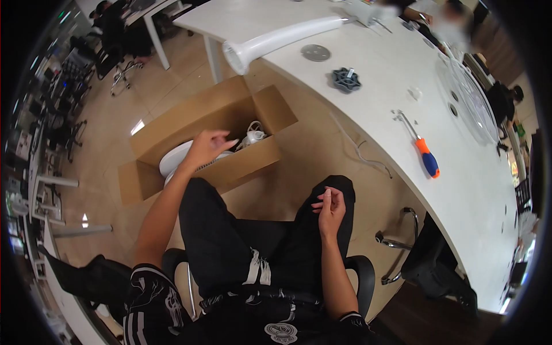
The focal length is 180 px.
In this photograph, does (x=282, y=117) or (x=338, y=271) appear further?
(x=282, y=117)

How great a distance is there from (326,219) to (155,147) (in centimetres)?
72.1

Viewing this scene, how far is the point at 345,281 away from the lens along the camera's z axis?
0.36 metres

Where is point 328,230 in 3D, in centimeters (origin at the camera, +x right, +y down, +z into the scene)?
(13.4, 13.9, 40.0)

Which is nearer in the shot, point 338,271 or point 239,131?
point 338,271

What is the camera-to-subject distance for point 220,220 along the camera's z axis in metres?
0.51

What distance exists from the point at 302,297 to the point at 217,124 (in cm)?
66.4

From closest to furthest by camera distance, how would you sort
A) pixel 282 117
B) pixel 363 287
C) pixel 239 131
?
1. pixel 363 287
2. pixel 282 117
3. pixel 239 131

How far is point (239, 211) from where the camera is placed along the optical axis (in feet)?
3.59

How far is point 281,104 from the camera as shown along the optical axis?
627mm

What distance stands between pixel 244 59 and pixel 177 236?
0.53 meters

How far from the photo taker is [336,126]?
1130 millimetres

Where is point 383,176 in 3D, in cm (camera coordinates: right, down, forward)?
(77.7, 1.9, 108.0)

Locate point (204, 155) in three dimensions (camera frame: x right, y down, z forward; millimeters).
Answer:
(-163, -44, 393)

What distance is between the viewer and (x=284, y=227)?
561 millimetres

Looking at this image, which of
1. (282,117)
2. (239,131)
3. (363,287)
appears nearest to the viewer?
(363,287)

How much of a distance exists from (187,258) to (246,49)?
60.1 centimetres

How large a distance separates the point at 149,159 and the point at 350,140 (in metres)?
1.20

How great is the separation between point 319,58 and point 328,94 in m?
0.14

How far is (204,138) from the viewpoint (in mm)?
391

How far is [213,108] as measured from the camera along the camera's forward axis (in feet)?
2.05

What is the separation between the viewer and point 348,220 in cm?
49.7
